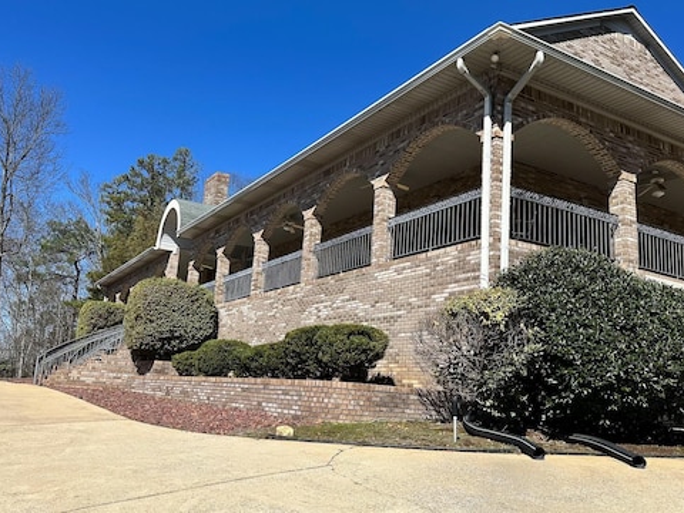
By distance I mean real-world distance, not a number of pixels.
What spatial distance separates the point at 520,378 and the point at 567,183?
7.47 meters

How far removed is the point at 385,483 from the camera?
4621 mm

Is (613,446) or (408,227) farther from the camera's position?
(408,227)

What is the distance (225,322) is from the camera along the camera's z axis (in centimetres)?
1724

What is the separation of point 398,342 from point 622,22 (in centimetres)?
802

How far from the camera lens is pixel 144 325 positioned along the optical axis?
15441 millimetres

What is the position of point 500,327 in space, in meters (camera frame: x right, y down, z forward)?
(1.97, 0.88, 7.54)

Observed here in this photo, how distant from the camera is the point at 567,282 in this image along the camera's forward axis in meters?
7.75

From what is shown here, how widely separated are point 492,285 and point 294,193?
24.9 ft

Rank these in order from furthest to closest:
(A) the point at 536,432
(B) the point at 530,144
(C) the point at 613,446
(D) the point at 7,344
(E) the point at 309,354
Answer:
(D) the point at 7,344 → (B) the point at 530,144 → (E) the point at 309,354 → (A) the point at 536,432 → (C) the point at 613,446

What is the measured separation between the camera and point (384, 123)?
37.8 ft

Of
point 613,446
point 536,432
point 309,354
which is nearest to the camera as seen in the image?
point 613,446

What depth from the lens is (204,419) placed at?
8911 millimetres

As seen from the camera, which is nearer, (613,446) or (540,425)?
(613,446)

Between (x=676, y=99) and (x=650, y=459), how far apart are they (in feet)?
28.9

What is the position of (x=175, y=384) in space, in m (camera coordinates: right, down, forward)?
(-3.48, 2.67, 12.58)

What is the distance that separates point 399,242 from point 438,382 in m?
3.71

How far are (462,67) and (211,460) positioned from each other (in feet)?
21.4

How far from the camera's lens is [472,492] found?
446cm

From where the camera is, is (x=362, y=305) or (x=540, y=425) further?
(x=362, y=305)

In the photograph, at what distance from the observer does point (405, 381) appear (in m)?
9.64

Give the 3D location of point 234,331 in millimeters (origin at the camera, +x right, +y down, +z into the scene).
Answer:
(-2967, 2062, 16565)

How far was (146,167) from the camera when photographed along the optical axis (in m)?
41.5
